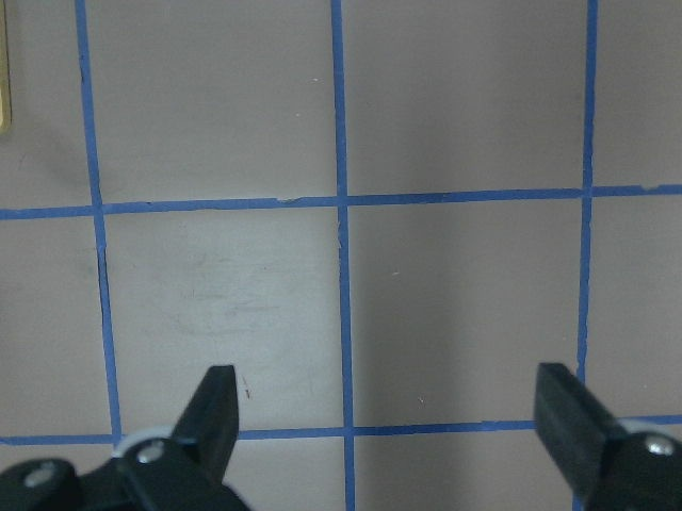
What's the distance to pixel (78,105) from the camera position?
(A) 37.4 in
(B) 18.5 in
B
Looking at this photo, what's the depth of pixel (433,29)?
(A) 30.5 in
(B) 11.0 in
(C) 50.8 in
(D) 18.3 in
D
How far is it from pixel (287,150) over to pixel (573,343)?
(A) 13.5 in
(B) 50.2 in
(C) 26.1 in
A
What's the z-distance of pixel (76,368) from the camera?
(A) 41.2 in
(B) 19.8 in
B
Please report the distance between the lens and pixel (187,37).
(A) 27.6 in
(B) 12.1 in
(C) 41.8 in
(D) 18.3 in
D
